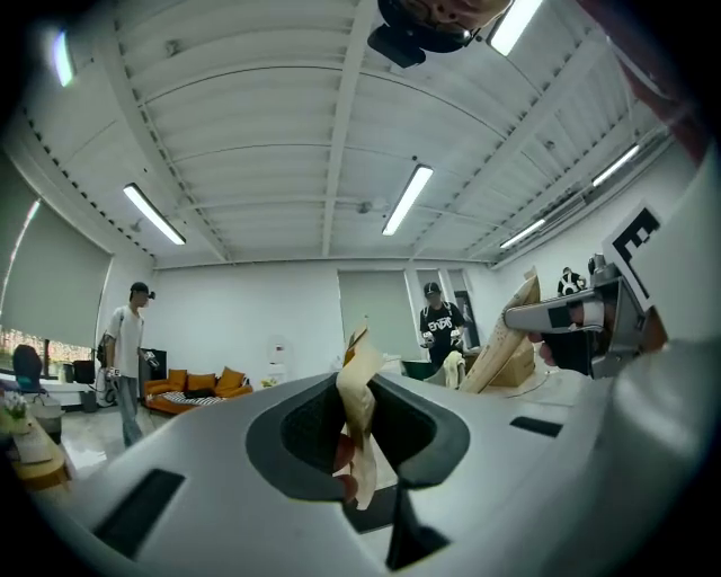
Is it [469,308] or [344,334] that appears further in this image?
[469,308]

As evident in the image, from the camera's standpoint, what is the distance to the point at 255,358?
238.0 cm

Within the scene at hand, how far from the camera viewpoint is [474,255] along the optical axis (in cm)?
359.7

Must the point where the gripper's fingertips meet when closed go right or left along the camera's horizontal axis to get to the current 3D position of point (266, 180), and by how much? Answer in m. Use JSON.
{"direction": "left", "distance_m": 1.000}

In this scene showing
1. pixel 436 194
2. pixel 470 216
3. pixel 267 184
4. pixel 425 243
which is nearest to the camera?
pixel 267 184

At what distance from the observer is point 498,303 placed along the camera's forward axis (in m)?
3.913

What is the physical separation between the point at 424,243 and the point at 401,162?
68.87 inches

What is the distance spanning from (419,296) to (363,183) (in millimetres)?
2500

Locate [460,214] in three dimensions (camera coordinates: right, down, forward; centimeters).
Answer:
(157.7, -115.9, 222.3)

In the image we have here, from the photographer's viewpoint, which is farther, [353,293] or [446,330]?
[353,293]

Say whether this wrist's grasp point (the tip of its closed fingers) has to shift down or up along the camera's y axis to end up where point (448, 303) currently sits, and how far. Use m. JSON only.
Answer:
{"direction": "down", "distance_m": 0.093}

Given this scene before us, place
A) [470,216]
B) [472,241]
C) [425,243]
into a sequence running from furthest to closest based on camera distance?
[472,241], [425,243], [470,216]

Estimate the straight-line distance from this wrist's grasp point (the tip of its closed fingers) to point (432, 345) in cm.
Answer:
186.0

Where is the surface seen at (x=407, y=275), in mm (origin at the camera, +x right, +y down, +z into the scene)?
(1097, -330, 3568)

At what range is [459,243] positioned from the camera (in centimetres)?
345.4

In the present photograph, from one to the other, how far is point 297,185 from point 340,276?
1845 mm

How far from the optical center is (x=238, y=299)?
2.588 meters

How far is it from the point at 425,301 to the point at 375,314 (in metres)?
1.136

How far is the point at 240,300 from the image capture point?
2.594 metres

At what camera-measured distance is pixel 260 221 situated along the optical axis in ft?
7.046

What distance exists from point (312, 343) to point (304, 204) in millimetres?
2091

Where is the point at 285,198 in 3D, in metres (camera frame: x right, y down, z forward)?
(-0.857, -1.118, 1.830)

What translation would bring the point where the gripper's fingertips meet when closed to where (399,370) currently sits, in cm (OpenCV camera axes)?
(63.4, 113.4, 225.3)

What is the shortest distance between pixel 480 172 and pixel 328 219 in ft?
6.829

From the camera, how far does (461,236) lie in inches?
123.84

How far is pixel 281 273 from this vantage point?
2.913m

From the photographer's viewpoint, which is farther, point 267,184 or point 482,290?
point 482,290
